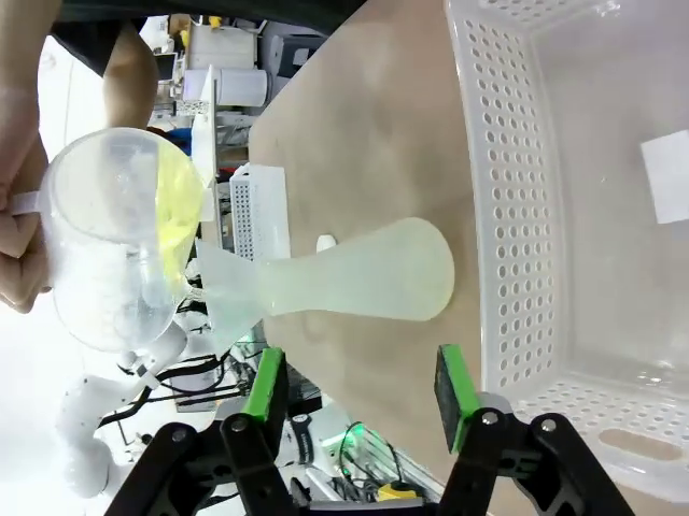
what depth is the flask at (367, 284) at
About 34 centimetres.
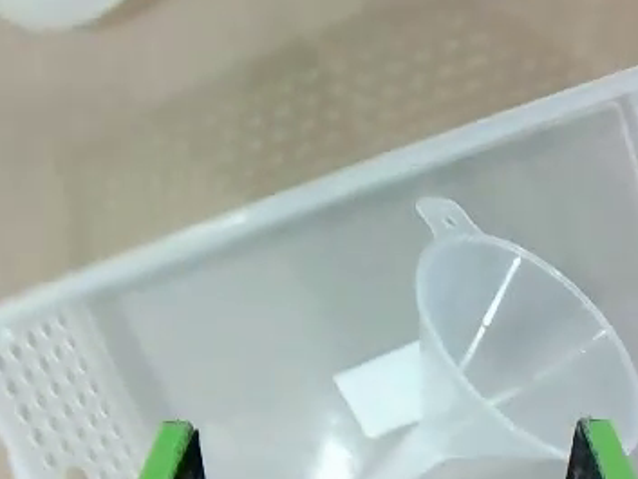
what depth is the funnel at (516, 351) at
About 27 centimetres.
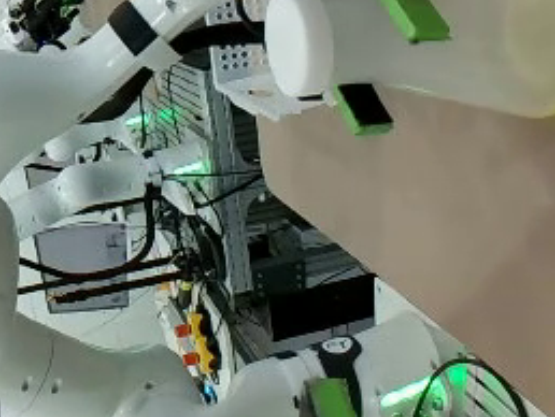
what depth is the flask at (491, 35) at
About 38 centimetres.
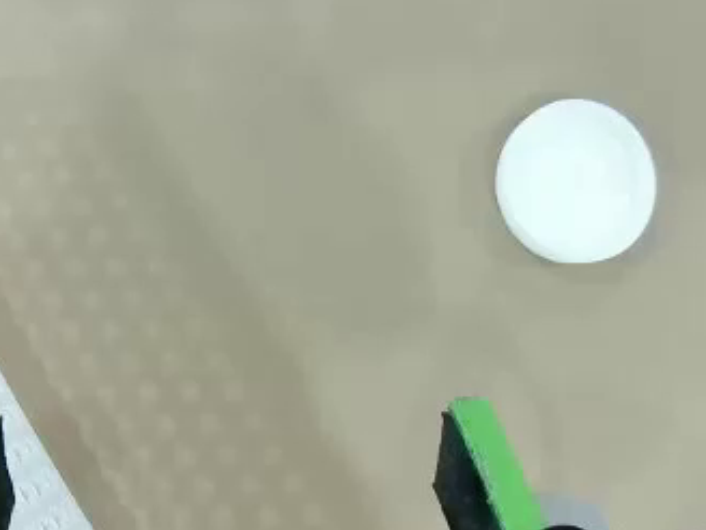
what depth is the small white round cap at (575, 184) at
About 25 centimetres.
